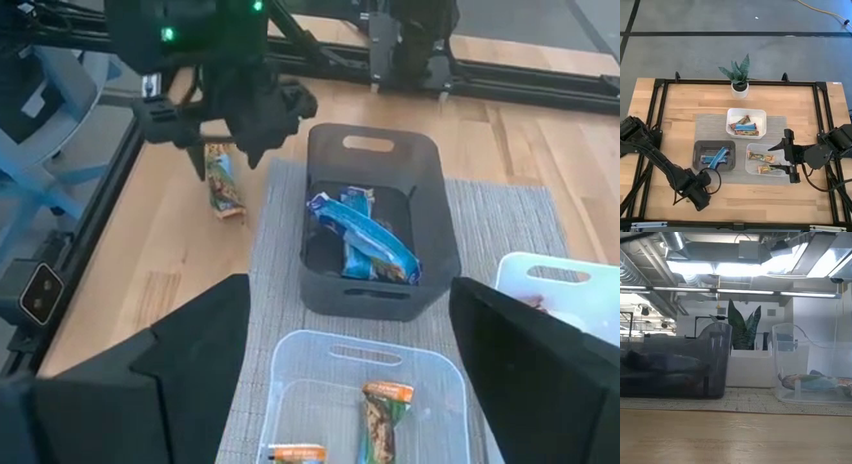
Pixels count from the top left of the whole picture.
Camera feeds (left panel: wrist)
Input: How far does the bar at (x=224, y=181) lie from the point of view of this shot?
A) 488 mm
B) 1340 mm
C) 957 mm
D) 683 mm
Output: A
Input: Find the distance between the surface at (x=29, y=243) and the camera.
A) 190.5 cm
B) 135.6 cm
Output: B
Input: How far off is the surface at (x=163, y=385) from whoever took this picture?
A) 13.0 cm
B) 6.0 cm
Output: B
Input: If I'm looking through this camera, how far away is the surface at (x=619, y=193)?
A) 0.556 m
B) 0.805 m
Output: A
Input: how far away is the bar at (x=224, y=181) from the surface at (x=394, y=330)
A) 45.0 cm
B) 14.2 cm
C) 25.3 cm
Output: C
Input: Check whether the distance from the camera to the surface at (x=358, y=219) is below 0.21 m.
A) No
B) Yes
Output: A
